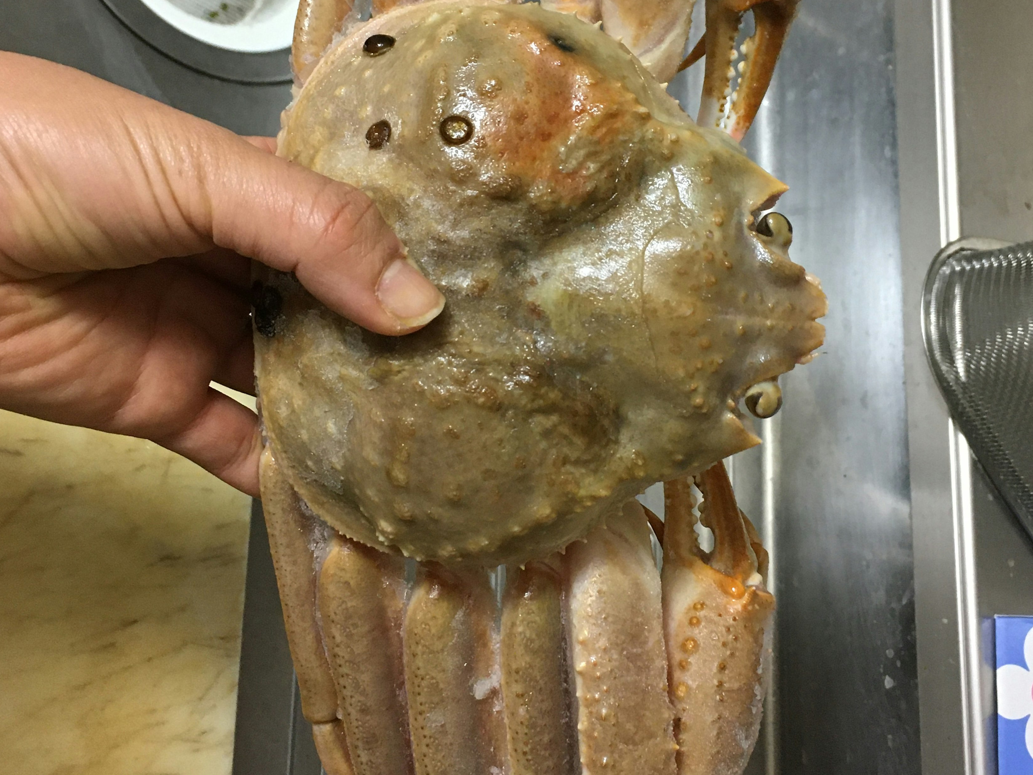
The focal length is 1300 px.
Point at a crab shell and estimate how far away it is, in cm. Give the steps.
Pixel: (527, 289)
Endpoints: (474, 560), (571, 17)
Apparent span = sqrt((571 - 474)^2 + (560 - 17)^2) = 552 px
Actual span ≈ 12.6 cm
Distance from the camera = focal length * actual span / apparent span = 1300 * 12.6 / 552 = 29.7 cm
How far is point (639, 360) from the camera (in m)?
0.295
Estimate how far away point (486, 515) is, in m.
0.297
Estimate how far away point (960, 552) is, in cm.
38.4
